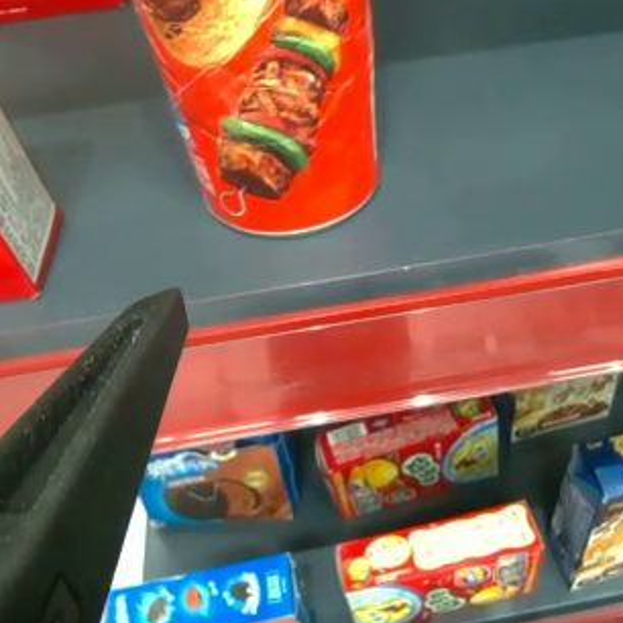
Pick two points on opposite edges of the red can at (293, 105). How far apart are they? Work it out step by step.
Real span ≈ 6.2 cm
Edge pixels: (176, 110), (373, 102)
Span in pixels = √((373 - 176)² + (110 - 102)²) = 197 px
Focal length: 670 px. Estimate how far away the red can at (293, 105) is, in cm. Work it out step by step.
Depth = focal length · real span / span in pixels = 670 · 6.2 / 197 = 21.1 cm
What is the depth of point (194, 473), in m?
0.55
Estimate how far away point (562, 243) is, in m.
0.22
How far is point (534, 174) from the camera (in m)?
0.25
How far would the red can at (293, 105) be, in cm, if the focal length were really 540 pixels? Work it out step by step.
Depth = focal length · real span / span in pixels = 540 · 6.2 / 197 = 17.0 cm
